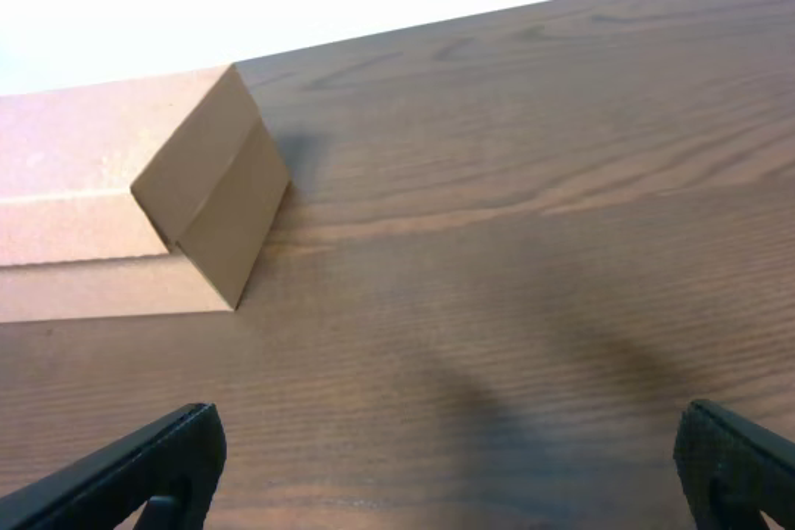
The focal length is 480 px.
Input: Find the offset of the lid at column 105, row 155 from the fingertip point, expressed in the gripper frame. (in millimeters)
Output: 181mm to the left, 19mm up, 178mm forward
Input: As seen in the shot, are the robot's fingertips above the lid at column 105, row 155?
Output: no
